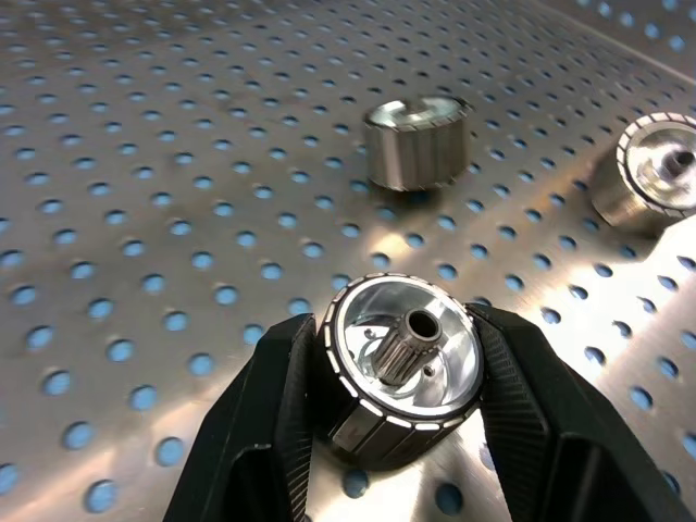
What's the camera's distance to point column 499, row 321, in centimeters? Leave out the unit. 9.1
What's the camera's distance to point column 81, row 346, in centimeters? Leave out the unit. 11.6
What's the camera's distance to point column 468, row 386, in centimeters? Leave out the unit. 8.8
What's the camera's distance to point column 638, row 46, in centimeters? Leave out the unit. 27.3
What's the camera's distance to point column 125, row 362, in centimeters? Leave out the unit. 11.5
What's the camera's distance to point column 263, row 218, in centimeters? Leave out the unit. 15.1
